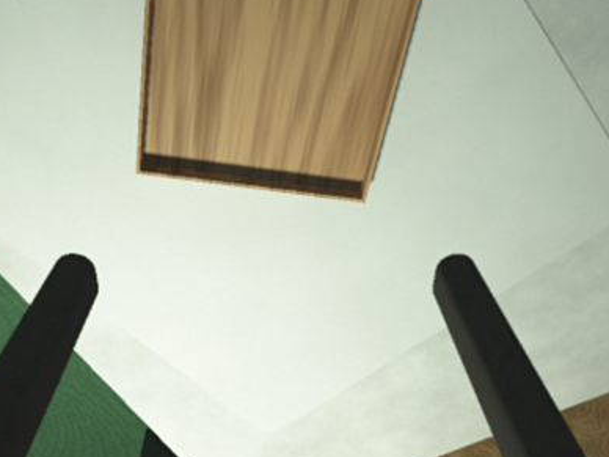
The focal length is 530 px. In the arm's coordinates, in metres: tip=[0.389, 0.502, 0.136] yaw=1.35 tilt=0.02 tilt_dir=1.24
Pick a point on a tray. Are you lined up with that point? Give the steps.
Tray: pixel (270, 46)
Going straight down, the gripper lands at: (261, 47)
Offset right in the image ≈ 0.005 m
Offset up in the image ≈ 0.000 m
Image right, in the arm's axes = (cos(yaw), sin(yaw)) = (cos(1.35), sin(1.35)) = (0.219, 0.976)
Image up, in the arm's axes = (-sin(yaw), cos(yaw)) = (-0.976, 0.219)
Move = offset right * image right + offset up * image up = 0.005 * (0.219, 0.976) + 0.000 * (-0.976, 0.219) = (0.001, 0.005) m
Goal = tip + move = (0.389, 0.502) + (0.001, 0.005) = (0.390, 0.507) m
Distance to move = sqrt(0.001^2 + 0.005^2) = 0.005 m
Lined up (within 0.02 m)? 0.005 < 0.02, so yes
